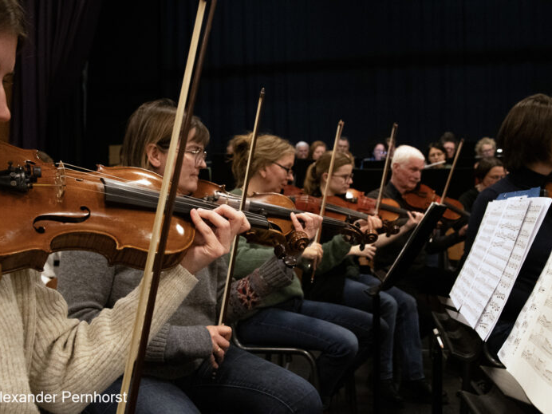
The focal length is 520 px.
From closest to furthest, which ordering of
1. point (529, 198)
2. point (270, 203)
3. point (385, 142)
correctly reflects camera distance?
point (529, 198) < point (270, 203) < point (385, 142)

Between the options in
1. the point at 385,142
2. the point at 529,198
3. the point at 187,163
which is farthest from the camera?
the point at 385,142

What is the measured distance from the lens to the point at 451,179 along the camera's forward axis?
4.36 m

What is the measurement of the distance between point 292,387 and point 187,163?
719 millimetres

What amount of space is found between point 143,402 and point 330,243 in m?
1.41

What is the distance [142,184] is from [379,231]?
216 cm

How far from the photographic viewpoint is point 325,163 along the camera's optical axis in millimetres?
3131

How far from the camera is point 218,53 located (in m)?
8.70

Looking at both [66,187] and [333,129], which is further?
[333,129]

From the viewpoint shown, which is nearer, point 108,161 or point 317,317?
point 317,317

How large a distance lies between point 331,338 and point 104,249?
4.14 ft

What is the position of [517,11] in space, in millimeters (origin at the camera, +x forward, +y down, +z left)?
(7751, -2900, -3581)

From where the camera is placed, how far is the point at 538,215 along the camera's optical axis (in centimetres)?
113

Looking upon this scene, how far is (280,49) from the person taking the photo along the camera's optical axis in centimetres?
860

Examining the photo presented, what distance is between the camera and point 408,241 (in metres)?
1.79

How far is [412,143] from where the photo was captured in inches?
325

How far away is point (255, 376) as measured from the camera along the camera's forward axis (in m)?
1.47

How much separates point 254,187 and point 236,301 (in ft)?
2.84

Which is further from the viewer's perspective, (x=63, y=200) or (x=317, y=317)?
(x=317, y=317)

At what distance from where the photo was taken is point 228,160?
105 inches

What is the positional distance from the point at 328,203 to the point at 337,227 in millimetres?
433

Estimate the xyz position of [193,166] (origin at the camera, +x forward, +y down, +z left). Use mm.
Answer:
(1596, -125, 254)

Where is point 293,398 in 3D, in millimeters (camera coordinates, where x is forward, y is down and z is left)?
(1431, 526, -47)
